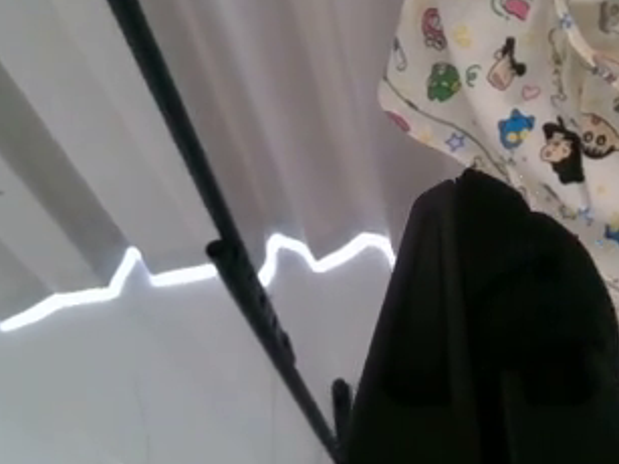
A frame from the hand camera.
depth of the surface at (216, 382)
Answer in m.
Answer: That's 1.36 metres.
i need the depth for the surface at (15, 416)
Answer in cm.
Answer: It's 139 centimetres away.
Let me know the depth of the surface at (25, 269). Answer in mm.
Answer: Roughly 1435 millimetres.
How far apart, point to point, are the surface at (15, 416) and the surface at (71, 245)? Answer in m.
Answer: Around 0.35 metres, point to point.
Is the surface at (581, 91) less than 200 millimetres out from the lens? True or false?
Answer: False.
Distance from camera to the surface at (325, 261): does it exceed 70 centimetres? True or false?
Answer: True.
